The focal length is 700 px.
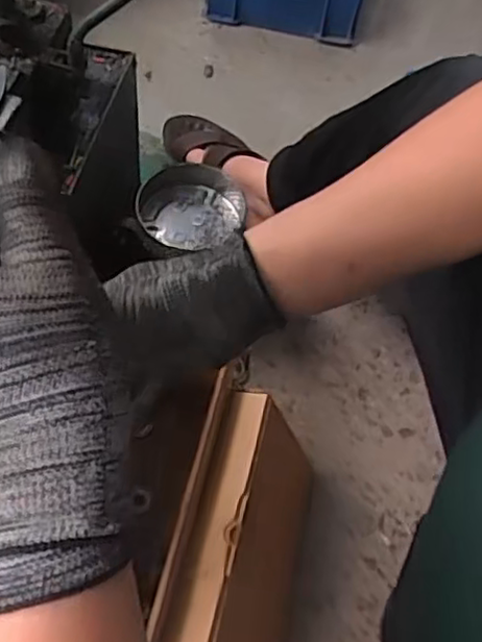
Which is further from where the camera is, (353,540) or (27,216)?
(353,540)

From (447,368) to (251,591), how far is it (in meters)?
0.373

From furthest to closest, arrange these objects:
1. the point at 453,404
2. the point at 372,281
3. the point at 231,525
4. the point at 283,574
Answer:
1. the point at 283,574
2. the point at 231,525
3. the point at 453,404
4. the point at 372,281

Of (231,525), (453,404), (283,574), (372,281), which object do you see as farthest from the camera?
(283,574)

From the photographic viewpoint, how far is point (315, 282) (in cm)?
44.4

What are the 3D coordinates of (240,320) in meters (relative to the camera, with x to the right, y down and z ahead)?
(0.000, -0.001, 0.438)

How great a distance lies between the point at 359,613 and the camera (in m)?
0.810

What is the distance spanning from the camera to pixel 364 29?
4.882ft

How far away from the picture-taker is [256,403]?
0.716 m

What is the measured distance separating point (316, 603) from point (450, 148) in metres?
0.575

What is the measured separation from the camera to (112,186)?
0.902 metres

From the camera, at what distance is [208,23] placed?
1.300 metres

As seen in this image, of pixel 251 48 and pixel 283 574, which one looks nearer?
pixel 283 574

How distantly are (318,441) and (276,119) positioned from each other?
21.77 inches

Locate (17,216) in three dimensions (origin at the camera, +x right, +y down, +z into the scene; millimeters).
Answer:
(-78, -36, 239)

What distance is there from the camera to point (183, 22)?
1293 mm

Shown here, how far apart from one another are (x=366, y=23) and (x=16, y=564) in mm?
1485

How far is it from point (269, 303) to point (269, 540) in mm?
466

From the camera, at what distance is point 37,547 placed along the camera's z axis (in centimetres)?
21.6

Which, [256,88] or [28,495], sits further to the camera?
[256,88]

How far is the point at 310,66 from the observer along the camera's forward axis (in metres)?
1.278

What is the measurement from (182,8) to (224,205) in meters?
0.658

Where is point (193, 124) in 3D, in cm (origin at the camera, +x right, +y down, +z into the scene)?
(-7.8, -32.3, 112.4)
